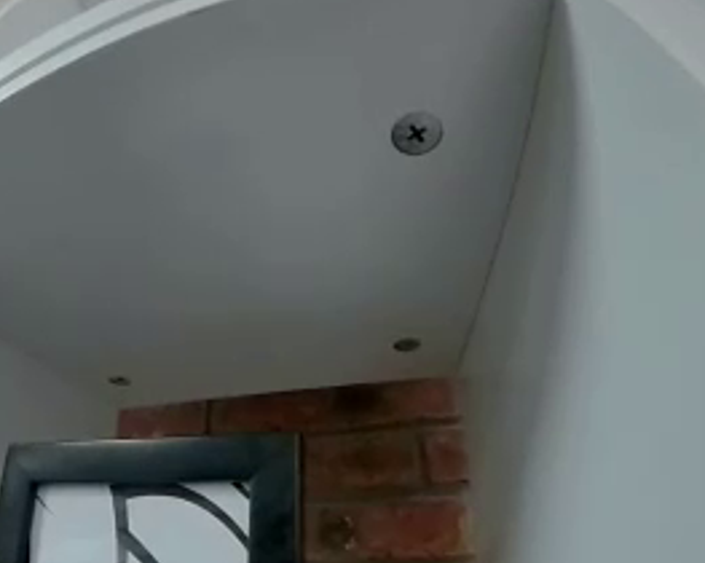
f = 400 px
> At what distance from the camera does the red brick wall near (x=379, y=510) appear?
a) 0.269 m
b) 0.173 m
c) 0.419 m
a)
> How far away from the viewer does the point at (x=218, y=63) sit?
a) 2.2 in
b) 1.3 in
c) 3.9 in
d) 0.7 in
c)
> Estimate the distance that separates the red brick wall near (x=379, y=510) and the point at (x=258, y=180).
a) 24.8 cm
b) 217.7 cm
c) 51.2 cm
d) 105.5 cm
a)
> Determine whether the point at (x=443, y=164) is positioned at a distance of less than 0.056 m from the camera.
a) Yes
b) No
b)
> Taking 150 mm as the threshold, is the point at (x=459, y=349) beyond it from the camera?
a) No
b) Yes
b)
